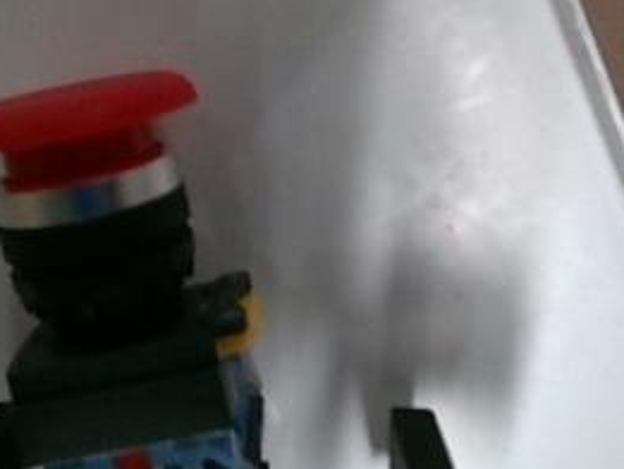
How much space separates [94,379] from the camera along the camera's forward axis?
0.482 feet

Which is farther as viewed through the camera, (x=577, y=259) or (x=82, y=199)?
(x=577, y=259)

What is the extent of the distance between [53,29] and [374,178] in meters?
0.07

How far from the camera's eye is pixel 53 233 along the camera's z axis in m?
0.14

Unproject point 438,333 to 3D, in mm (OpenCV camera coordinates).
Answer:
(24, 18, 181)

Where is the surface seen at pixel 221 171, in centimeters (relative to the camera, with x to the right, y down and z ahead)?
(-1.7, -1.2, 17.3)

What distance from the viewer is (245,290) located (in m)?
0.16

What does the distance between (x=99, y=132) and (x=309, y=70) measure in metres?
0.04

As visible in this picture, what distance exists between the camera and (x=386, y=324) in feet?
0.59

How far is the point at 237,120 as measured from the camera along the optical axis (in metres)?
0.17

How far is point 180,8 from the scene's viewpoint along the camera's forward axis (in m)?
0.17

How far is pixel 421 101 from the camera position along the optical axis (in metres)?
0.17

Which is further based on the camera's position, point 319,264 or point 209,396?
point 319,264

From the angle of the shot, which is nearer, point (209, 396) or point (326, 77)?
point (209, 396)

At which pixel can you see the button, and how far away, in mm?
[92, 233], 145 mm

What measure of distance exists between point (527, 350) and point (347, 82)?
0.06m

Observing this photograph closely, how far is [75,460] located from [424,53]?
0.09 metres

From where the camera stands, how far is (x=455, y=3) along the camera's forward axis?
16.8 centimetres
